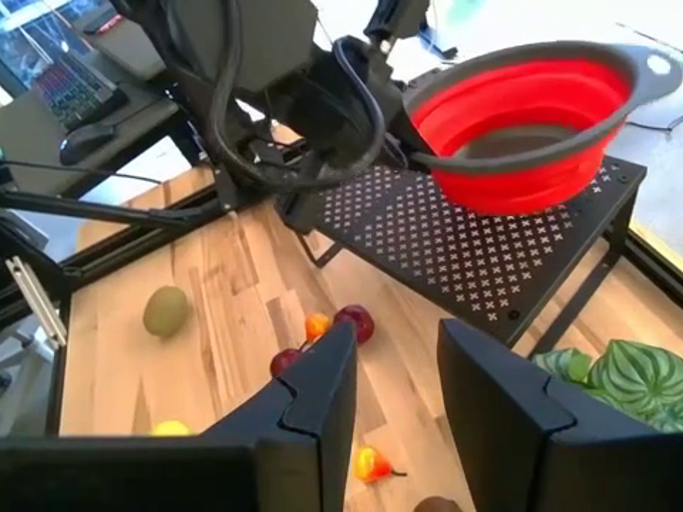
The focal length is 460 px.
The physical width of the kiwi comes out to 53 mm.
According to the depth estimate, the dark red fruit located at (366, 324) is 525 mm from the camera.
